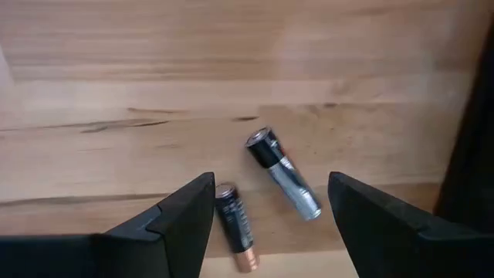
[INFO] TCP correction for the black-and-copper battery at (228, 204): Left 0.9in and down 0.7in.
[INFO] forward reach from the jaw tips to the black-and-copper battery at (228, 204): 0.4in.
